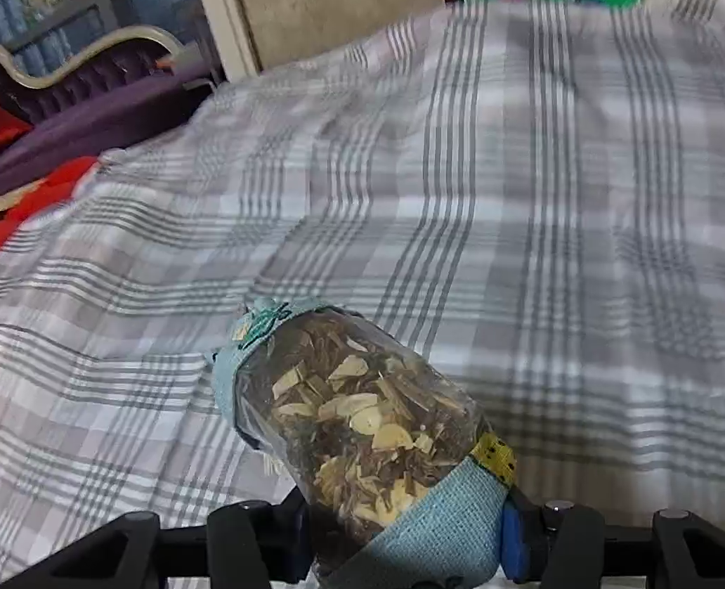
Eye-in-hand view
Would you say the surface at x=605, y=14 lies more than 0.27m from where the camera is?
yes
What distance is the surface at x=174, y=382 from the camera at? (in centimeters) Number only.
35.8
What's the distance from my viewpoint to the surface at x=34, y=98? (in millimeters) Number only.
1775
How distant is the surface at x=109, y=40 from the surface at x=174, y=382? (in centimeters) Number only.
181.2
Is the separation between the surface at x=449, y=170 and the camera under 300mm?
no
